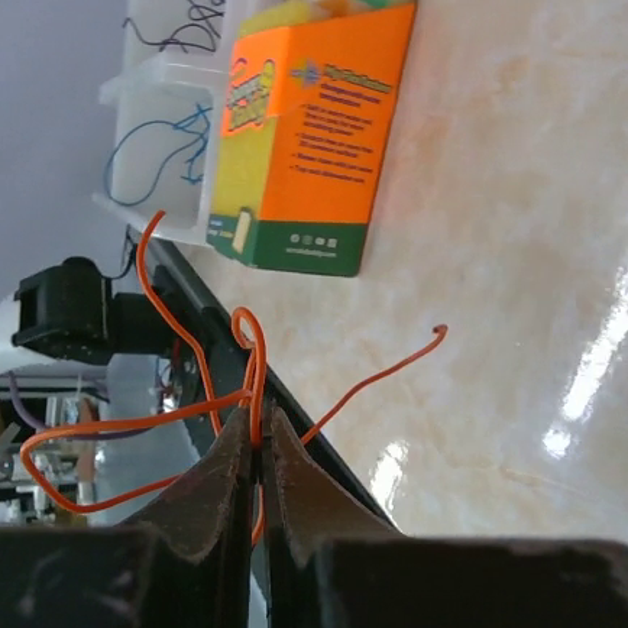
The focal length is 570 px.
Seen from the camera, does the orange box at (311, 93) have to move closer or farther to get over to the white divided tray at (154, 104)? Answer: farther
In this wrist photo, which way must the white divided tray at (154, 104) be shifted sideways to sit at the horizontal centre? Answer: right
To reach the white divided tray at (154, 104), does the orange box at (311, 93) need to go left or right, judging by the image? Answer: left
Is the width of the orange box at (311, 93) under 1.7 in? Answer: no
